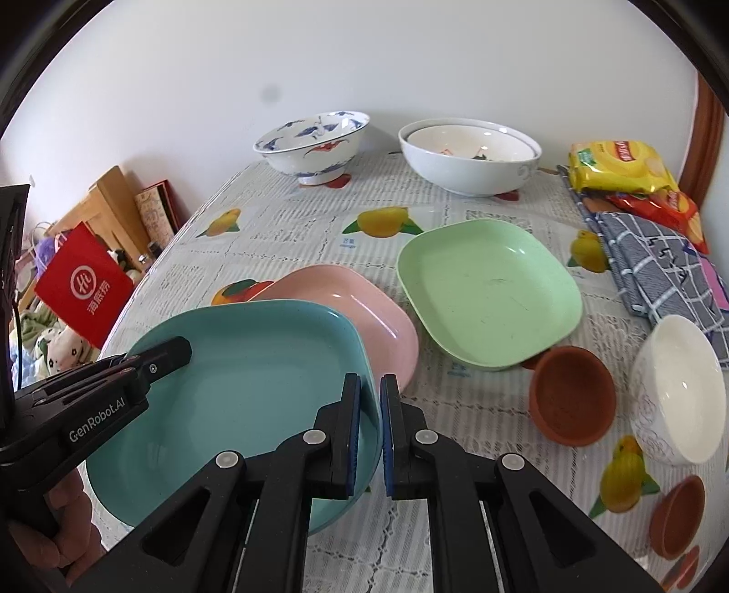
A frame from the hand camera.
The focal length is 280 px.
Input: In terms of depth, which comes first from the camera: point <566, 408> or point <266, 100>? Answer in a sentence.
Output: In this photo, of point <566, 408> and point <266, 100>, the one closer to the camera is point <566, 408>.
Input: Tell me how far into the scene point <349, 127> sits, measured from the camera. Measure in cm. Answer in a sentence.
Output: Seen from the camera, point <349, 127> lies at a depth of 39.7 centimeters.
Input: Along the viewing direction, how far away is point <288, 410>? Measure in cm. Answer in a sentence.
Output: Seen from the camera, point <288, 410> lies at a depth of 13.3 centimeters.
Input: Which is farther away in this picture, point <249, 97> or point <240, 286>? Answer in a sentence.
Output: Between point <249, 97> and point <240, 286>, the one lying at greater depth is point <249, 97>.
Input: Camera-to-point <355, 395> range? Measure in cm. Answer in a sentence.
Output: Point <355, 395> has a depth from the camera of 10.1 centimeters.
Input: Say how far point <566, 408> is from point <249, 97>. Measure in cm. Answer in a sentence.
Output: In the real scene, point <566, 408> and point <249, 97> are separated by 65.7 centimeters, point to point.
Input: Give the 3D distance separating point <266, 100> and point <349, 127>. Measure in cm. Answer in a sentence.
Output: Taking depth into account, point <266, 100> and point <349, 127> are 19.0 centimeters apart.
